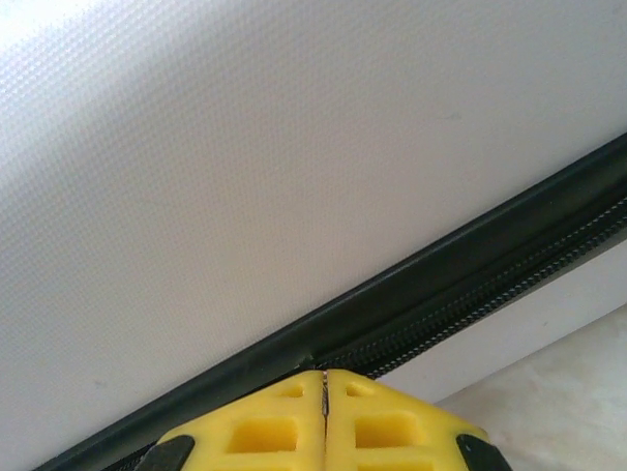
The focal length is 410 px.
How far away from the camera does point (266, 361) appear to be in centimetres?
10.2

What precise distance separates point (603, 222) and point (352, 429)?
7.5 cm

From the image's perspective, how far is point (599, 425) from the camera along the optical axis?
16.2 centimetres

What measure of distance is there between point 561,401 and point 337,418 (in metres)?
0.153

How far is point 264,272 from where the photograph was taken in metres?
0.093

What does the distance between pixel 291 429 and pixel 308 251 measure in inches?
1.50

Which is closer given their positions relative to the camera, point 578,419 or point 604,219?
point 604,219

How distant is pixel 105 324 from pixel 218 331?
0.025 m

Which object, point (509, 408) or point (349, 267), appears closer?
point (349, 267)

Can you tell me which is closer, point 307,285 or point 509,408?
point 307,285

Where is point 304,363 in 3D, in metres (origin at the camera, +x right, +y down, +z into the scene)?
(-0.002, 0.032, 0.102)

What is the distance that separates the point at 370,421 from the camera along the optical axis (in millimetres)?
70

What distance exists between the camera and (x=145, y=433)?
0.358 ft

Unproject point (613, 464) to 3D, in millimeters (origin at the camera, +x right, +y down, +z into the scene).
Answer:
(116, 88, 153)

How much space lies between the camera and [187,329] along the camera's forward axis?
9.6 centimetres

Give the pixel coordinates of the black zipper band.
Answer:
[484, 265]

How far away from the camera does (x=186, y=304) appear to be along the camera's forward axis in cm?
9.2

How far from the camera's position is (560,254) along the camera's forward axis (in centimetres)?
9.6
